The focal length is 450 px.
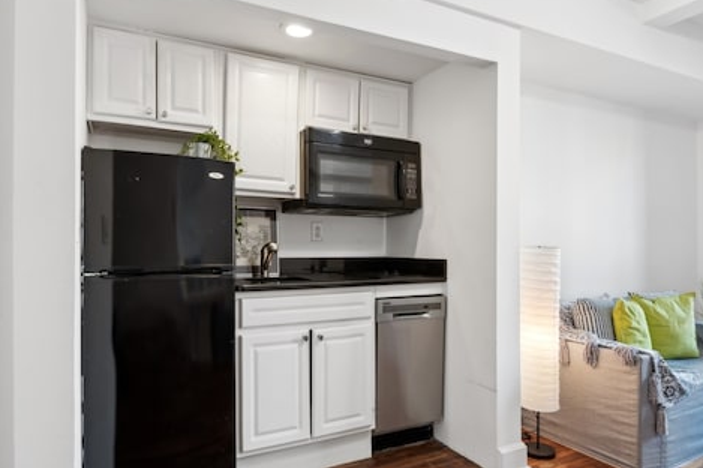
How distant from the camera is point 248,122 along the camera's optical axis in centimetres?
248

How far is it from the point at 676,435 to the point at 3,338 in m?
3.03

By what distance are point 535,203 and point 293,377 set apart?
215 centimetres

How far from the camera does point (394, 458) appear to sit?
2386 millimetres

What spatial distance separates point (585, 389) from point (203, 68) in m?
2.69

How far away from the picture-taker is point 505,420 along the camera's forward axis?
2290 mm

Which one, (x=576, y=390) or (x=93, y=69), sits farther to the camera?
(x=576, y=390)

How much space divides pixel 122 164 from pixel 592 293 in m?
3.38

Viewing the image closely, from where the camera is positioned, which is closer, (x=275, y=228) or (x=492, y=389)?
(x=492, y=389)

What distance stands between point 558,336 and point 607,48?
1648 mm

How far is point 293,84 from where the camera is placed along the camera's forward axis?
2.63 m

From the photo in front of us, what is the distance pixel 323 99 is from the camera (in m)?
2.72

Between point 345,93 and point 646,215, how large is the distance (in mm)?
2790

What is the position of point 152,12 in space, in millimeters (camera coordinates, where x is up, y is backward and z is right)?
(999, -2059, -910)

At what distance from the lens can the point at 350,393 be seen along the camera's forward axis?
2.29 m

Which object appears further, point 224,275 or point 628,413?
point 628,413

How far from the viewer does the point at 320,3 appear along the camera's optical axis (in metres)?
1.90

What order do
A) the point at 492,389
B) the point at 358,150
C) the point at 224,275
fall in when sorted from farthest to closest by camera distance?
the point at 358,150
the point at 492,389
the point at 224,275

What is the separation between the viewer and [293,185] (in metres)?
2.60

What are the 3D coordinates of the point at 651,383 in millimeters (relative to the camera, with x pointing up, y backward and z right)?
(-743, -2303, 1473)

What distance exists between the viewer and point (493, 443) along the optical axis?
226cm

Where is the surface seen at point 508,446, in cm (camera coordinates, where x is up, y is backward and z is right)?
(-107, -227, 78)

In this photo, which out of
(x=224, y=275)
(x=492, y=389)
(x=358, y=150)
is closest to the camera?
(x=224, y=275)
